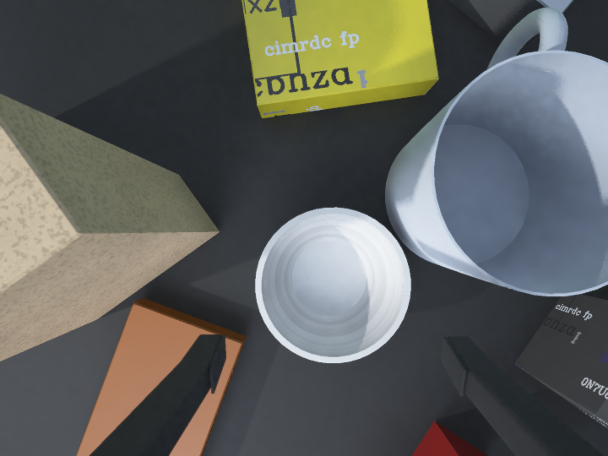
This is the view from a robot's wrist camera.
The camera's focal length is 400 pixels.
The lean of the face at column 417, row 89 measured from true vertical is 0 degrees.
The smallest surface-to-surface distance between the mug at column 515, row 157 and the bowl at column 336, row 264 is 0.008 m.
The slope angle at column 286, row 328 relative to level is 71 degrees.
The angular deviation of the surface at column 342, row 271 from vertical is 90 degrees.
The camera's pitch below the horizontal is 90 degrees.
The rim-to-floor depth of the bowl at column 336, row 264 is 0.030 m.
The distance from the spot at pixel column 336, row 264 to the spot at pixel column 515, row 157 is 0.127 m.
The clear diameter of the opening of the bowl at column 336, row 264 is 0.075 m.
